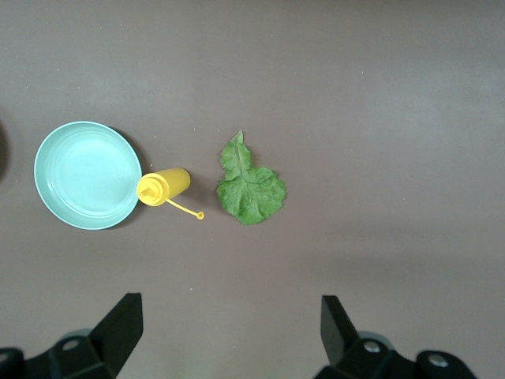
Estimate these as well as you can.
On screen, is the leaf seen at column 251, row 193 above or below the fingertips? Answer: above
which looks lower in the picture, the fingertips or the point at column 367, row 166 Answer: the fingertips
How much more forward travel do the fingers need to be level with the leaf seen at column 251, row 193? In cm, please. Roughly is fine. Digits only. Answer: 41
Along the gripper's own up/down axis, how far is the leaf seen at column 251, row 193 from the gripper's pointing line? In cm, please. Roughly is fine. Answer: up: 1
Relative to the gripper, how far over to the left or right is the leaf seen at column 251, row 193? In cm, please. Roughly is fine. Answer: right: 1
